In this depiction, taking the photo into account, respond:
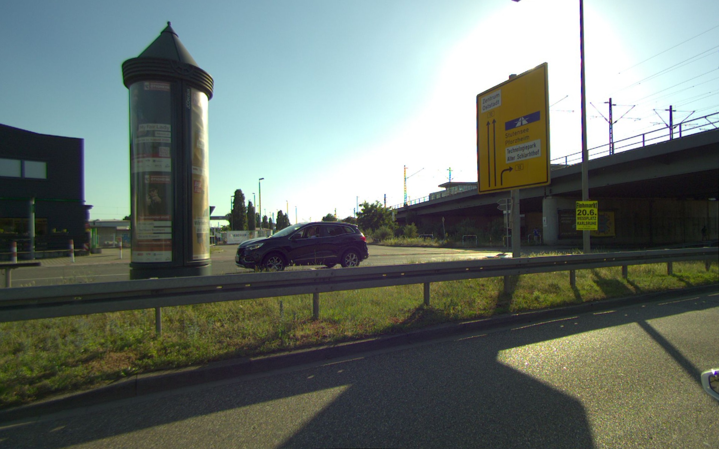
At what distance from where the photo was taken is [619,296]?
710 cm

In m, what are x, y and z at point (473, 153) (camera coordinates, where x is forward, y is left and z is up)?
(11.47, -3.45, 2.19)

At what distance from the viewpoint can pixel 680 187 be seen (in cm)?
3667

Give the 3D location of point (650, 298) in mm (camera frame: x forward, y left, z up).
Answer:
(7292, -5695, -1350)

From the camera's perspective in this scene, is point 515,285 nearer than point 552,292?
No

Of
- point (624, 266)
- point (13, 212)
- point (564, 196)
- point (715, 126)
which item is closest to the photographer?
point (624, 266)

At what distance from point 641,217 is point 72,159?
52.7 meters

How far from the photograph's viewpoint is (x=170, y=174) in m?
7.20

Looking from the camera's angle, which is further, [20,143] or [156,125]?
[20,143]

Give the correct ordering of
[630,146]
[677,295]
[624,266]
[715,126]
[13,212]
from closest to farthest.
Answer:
[677,295] → [624,266] → [715,126] → [13,212] → [630,146]

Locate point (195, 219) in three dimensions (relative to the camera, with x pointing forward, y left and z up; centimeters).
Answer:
(759, 343, 14)

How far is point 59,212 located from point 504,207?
96.3 ft

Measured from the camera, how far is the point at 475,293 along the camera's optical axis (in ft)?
22.8

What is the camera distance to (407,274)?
18.5 ft

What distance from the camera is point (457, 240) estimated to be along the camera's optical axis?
34706 millimetres

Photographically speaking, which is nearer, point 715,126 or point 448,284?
point 448,284

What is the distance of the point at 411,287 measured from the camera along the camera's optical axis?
7.36m

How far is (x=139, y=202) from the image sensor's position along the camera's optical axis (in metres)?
7.10

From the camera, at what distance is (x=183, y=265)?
725 cm

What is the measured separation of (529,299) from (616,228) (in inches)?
1621

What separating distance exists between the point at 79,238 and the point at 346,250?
61.9 ft

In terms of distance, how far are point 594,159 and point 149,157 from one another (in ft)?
104

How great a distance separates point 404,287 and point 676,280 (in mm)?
6479
